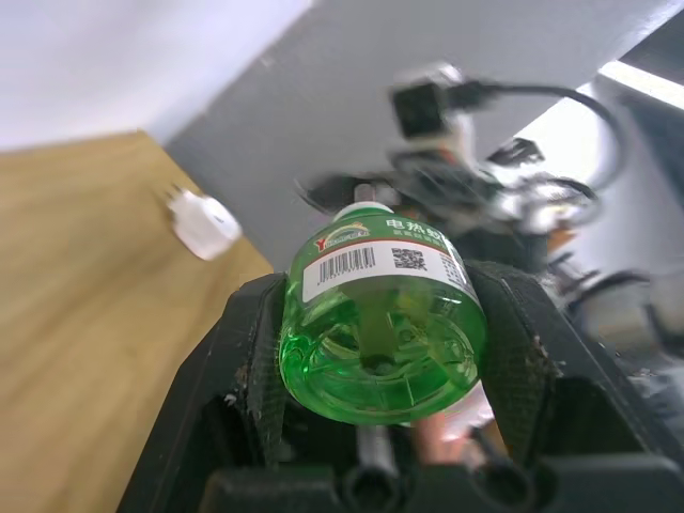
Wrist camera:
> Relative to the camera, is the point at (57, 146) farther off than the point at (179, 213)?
no
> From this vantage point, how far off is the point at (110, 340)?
approximately 12 inches
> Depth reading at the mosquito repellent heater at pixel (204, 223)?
approximately 18 inches
